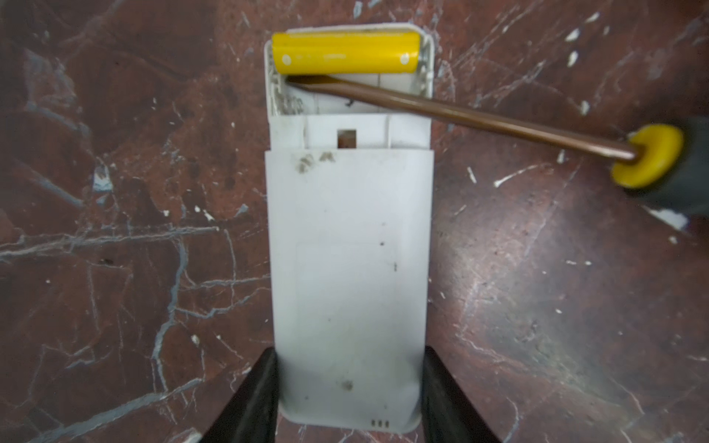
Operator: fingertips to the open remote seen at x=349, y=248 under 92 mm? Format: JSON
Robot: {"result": true}
